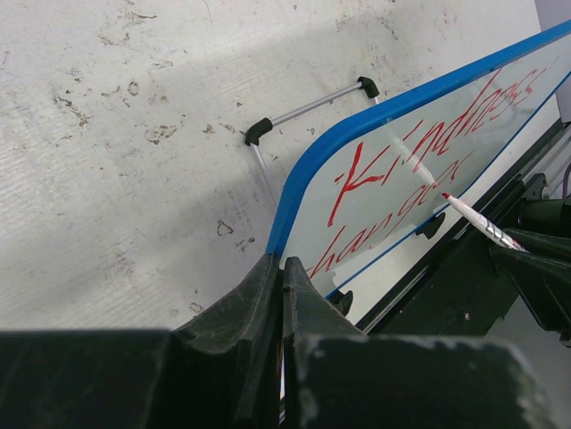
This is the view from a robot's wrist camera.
the spot at (55, 197) range from camera	22.3 centimeters
more distant: the spot at (470, 262) or the spot at (458, 166)	The spot at (470, 262)
camera-to-spot at (147, 145) distance	25.3 centimeters
the spot at (45, 133) camera range	22.0 centimeters
real distance the spot at (501, 308) to the spot at (470, 262)	10.7 centimeters
the spot at (458, 166) / the spot at (241, 184) distance	15.8 centimeters
the spot at (241, 184) or the spot at (501, 308) farther away	The spot at (501, 308)
